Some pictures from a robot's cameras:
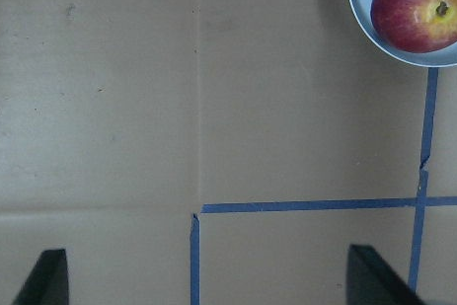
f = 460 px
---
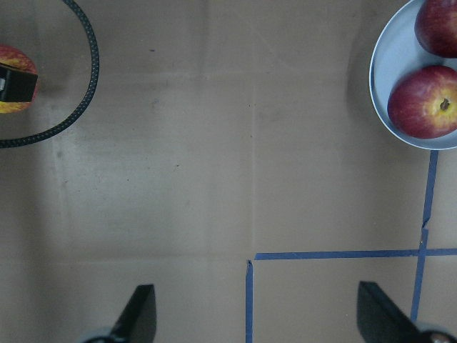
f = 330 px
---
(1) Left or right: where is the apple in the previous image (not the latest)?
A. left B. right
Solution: B
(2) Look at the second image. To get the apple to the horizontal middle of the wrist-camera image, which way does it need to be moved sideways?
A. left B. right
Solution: A
